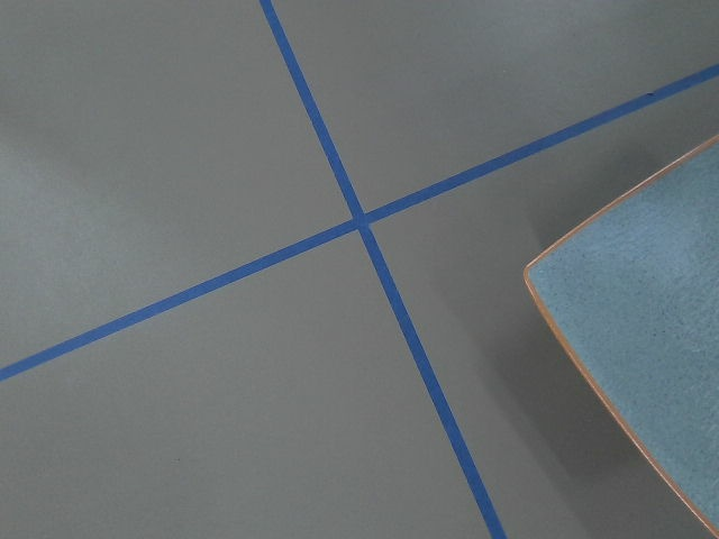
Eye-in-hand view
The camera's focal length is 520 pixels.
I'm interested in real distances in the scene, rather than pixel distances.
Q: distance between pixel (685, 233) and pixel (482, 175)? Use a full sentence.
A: The Euclidean distance from pixel (685, 233) to pixel (482, 175) measures 154 mm.
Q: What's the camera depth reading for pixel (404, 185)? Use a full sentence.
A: Pixel (404, 185) has a depth from the camera of 440 mm.
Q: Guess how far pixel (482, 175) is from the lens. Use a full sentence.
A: Pixel (482, 175) lies at roughly 436 mm from the camera.
